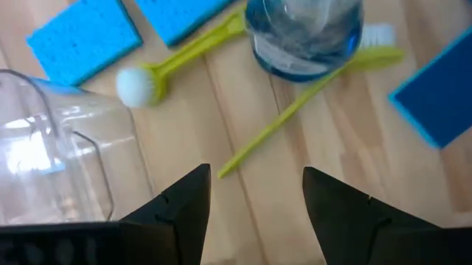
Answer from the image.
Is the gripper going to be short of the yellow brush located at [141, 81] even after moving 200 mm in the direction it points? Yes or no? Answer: No
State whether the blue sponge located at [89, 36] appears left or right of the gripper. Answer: left
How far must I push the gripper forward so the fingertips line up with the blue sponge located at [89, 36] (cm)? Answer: Roughly 15.0 cm.
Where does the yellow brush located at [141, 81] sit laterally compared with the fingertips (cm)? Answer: Probably 10.1 cm left.
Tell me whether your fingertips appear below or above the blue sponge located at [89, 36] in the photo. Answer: The fingertips appear below the blue sponge located at [89, 36] in the photo.
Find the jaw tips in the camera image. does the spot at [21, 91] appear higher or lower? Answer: The spot at [21, 91] is higher in the camera image.
